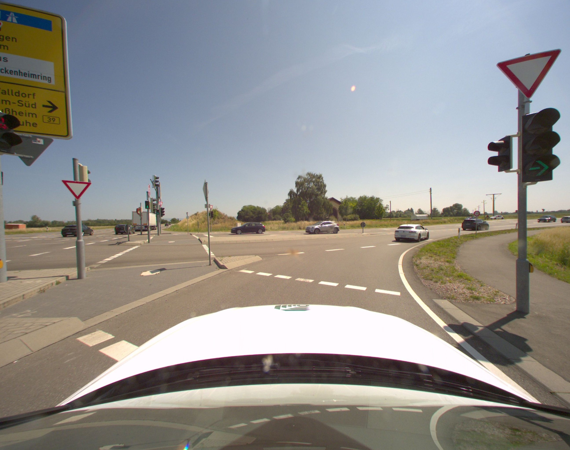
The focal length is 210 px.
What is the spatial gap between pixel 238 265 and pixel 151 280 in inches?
105

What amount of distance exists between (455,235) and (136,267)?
28.5 meters

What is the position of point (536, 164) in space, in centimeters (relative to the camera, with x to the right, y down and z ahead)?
(417, -98, 359)

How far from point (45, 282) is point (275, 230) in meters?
28.5

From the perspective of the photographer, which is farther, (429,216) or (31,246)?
(429,216)

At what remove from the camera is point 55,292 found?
5.08 meters

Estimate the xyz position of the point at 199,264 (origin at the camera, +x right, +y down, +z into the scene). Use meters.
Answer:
(-3.31, 1.50, 7.88)

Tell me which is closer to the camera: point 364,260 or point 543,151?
point 543,151

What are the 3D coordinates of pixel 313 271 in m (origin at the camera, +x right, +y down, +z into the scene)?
(0.78, 1.51, 6.90)

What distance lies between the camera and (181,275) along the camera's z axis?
6.24 m

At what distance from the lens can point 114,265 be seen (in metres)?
7.87

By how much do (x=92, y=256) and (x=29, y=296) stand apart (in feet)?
21.6

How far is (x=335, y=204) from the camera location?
72.2 m

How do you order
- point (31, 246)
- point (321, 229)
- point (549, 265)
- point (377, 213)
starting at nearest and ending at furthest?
point (549, 265), point (31, 246), point (321, 229), point (377, 213)

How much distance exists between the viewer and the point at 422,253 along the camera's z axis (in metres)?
11.2

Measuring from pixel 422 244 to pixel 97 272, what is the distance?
17.8 metres

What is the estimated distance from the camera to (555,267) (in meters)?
9.03

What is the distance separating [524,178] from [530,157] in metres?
0.35

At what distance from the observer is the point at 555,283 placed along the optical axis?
624 centimetres

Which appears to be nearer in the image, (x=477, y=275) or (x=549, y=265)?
(x=477, y=275)

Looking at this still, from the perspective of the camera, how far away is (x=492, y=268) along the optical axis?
8307 millimetres

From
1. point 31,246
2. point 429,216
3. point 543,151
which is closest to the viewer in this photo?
point 543,151

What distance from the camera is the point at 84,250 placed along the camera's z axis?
1234 cm
